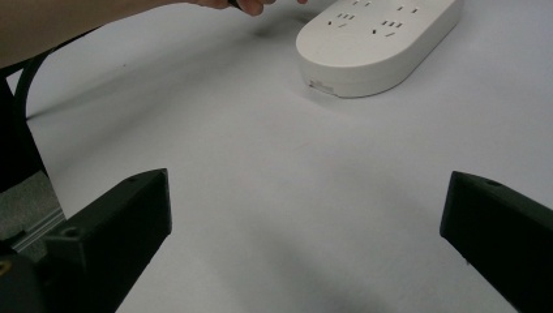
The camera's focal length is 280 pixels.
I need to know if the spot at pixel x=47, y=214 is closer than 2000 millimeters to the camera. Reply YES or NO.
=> YES
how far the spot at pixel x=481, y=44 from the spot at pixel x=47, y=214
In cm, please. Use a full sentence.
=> The segment joining the spot at pixel x=481, y=44 and the spot at pixel x=47, y=214 has a length of 139.2 centimeters.
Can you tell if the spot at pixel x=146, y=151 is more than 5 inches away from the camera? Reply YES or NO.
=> YES
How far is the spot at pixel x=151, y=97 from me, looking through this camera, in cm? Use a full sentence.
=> The camera sees the spot at pixel x=151, y=97 at a depth of 31.0 centimeters.
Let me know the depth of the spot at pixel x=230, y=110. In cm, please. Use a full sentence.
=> The spot at pixel x=230, y=110 has a depth from the camera of 26.1 centimeters.
